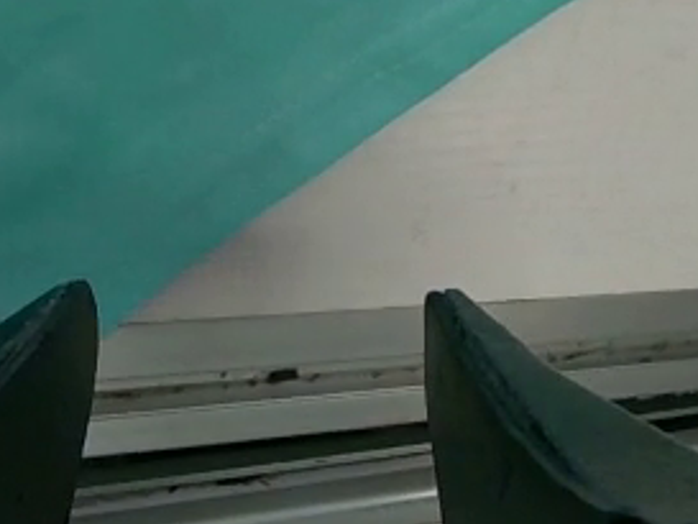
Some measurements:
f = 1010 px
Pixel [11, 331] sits twelve centimetres from the camera.
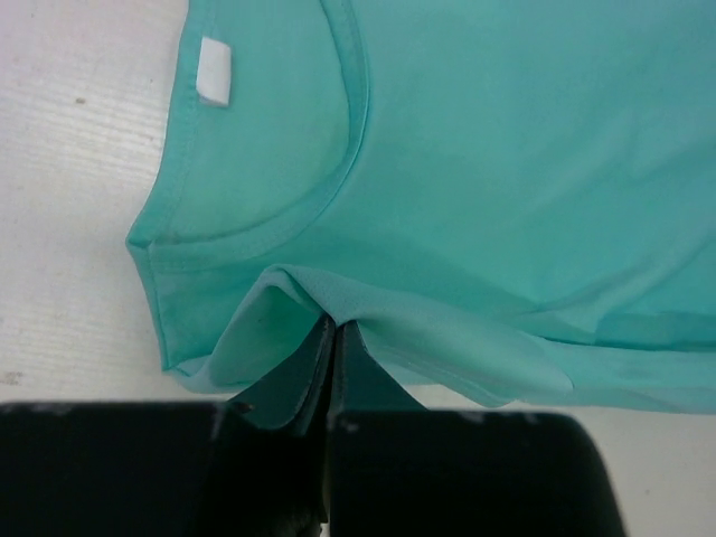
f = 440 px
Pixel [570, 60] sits twenty-six centimetres from the camera.
